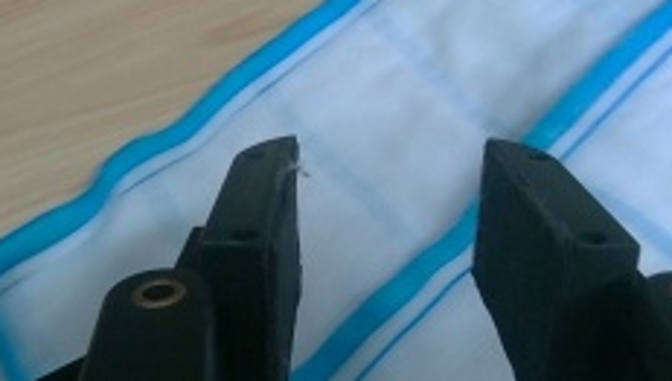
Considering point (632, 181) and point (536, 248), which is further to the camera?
point (632, 181)

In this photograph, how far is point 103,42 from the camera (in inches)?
7.17

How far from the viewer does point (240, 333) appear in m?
0.08

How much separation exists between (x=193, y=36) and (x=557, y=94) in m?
0.11

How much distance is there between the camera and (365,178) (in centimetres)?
16.9

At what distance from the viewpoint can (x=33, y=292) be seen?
0.479 feet

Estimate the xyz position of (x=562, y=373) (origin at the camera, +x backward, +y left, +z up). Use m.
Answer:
(-0.079, -0.028, -0.023)

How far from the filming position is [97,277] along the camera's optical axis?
14.9 cm

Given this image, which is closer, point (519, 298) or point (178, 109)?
point (519, 298)

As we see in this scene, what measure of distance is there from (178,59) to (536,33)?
0.365ft

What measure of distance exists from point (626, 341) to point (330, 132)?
0.11 metres

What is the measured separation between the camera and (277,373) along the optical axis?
3.21 inches

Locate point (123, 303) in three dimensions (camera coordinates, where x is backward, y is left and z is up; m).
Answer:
(-0.070, 0.024, -0.013)

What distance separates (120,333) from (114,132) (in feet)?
0.37

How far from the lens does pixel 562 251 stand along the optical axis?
7.5cm

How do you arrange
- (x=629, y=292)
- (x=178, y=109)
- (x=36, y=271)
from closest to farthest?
1. (x=629, y=292)
2. (x=36, y=271)
3. (x=178, y=109)

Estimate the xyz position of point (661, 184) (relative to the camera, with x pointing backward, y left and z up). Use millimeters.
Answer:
(-177, -91, 2)

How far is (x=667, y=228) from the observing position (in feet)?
0.56

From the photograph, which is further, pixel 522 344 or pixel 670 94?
pixel 670 94

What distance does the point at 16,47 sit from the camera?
0.585ft

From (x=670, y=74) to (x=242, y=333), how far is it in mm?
174

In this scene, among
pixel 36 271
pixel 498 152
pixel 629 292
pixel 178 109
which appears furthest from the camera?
pixel 178 109
